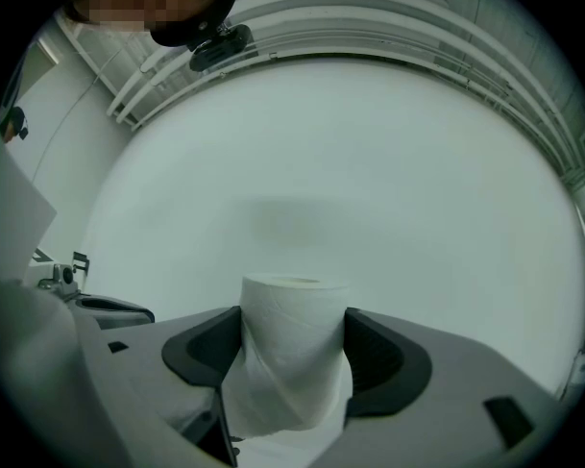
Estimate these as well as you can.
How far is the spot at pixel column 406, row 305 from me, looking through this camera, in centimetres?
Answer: Looks like 16.3 cm.
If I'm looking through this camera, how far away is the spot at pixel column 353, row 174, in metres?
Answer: Its depth is about 0.244 m.
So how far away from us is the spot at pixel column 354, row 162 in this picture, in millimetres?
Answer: The depth is 252 mm.
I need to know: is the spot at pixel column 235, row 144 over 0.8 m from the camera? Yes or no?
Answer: No
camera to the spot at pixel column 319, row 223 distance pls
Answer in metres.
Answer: 0.223 m from the camera.
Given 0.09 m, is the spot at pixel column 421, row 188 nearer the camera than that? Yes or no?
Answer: No
